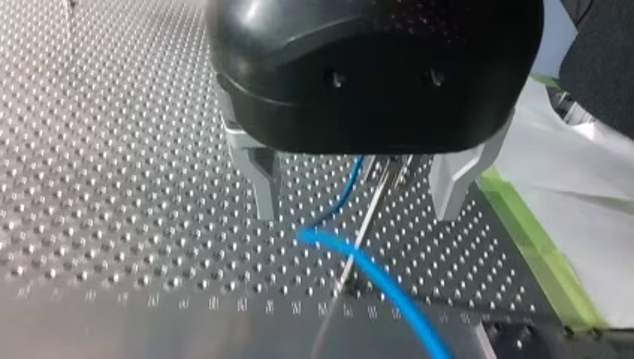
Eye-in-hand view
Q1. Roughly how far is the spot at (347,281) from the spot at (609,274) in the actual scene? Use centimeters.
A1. approx 29.2 centimetres

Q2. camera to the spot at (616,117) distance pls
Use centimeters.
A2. 80.8 centimetres, roughly.

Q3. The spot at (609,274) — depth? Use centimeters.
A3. The camera is 46.5 centimetres from the spot at (609,274).

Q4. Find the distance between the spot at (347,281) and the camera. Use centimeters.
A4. It's 36.2 centimetres away.

